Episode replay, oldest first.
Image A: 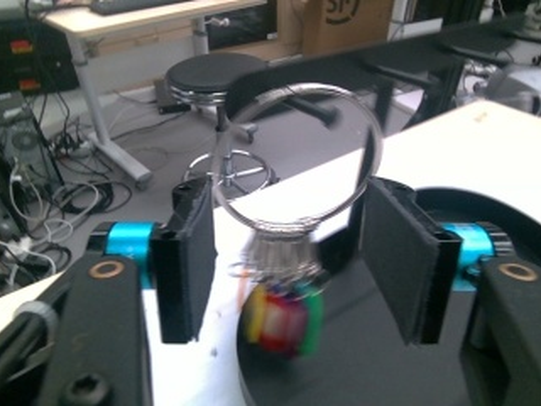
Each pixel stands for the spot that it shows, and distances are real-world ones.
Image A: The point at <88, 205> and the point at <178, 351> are 4.2 feet apart.
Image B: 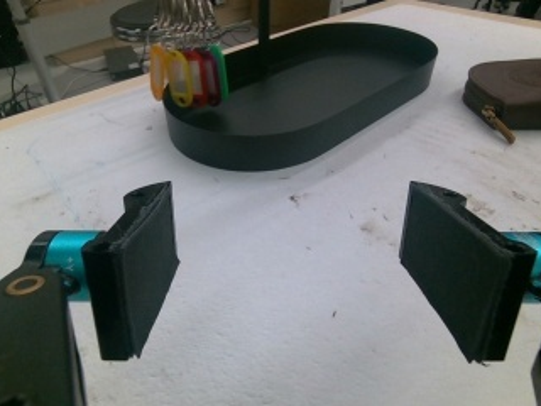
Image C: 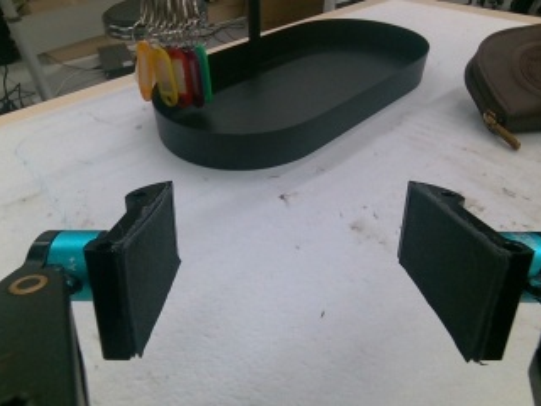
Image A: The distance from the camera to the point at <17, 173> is 4.2 feet.
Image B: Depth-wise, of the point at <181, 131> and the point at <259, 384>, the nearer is the point at <259, 384>.
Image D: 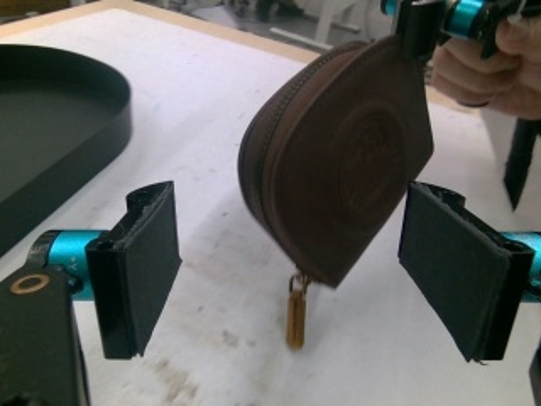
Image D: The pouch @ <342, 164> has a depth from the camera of 0.5 feet.
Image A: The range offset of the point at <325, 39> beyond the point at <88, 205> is 3.3 feet.
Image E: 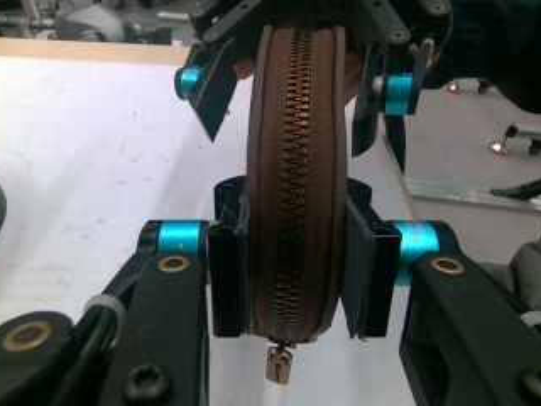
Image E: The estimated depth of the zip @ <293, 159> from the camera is 0.3 feet.
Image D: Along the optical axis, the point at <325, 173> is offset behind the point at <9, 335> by 0.3 feet.
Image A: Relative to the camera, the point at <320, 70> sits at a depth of 0.6 feet.
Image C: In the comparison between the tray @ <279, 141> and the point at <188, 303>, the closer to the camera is the point at <188, 303>.
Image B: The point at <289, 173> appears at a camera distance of 0.9 feet.
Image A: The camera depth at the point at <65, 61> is 6.9 feet.
